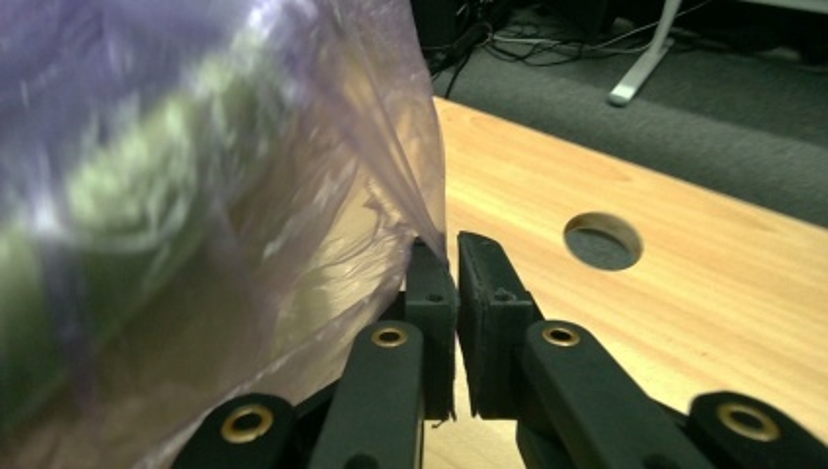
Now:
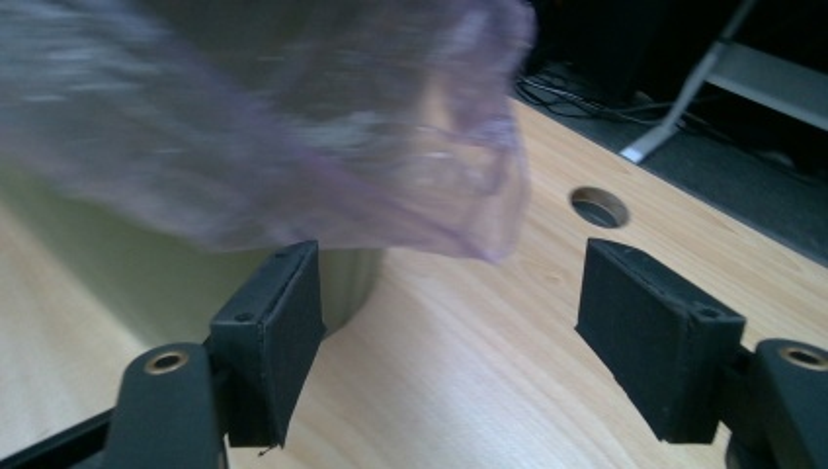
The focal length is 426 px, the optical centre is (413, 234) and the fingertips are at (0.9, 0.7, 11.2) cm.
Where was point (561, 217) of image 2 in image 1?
[558, 270]
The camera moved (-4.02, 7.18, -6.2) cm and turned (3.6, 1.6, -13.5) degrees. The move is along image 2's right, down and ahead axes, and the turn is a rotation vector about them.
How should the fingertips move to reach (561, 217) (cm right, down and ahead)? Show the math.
Same point in image 1: (558, 270)
Lens distortion: small
Corrected for the turn = (558, 270) rotated by (-3.6, -1.6, 13.5) degrees = (531, 328)
Shift in y = 328 - 217 = 111 px
Pixels from centre = 328 - 234 = 94 px
Depth = (focal length * move down - pixels from centre * move ahead) / shift = (426 * 7.18 - 94 * (-6.2)) / 111 = (3058.68 - (-582.8)) / 111 = 3641.48 / 111 = 32.8 cm
Right of the camera = (x - centre x) * depth / focal length = (561 - 413) * 32.8 / 426 = 11.4 cm
Down from the camera = (y - centre y) * depth / focal length = (217 - 234) * 32.8 / 426 = -1.3 cm
From the fingertips = (right, down, depth) - fingertips = (11.4, -1.3, 32.8) - (0.9, 0.7, 11.2) = (10.5, -2.0, 21.6) cm
Between the fingers? no
